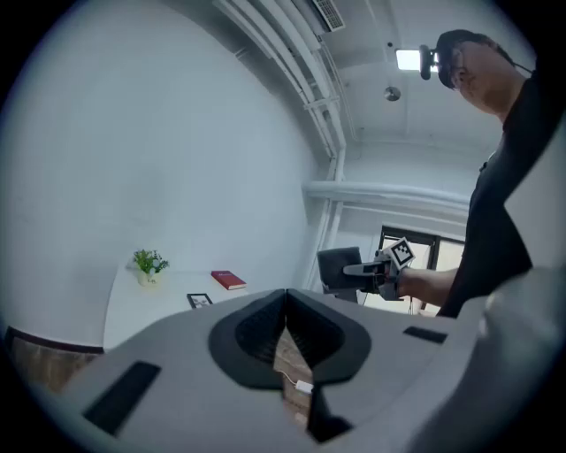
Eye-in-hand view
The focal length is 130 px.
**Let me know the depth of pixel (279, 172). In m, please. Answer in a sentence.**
The camera is separated from pixel (279, 172) by 1.44m.

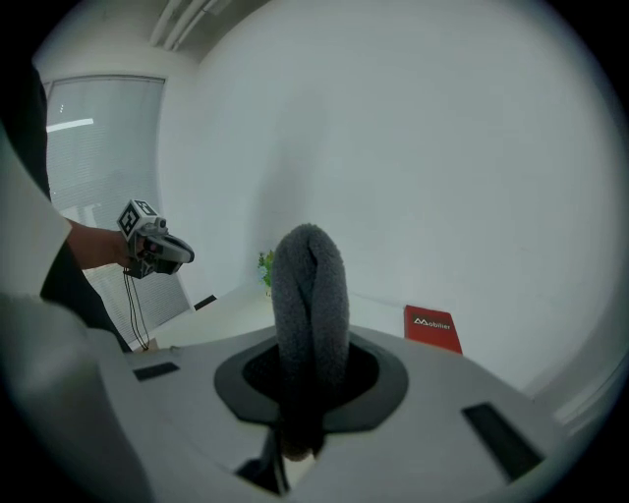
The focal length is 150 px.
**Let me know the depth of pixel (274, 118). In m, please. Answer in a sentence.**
The camera is separated from pixel (274, 118) by 0.49m.

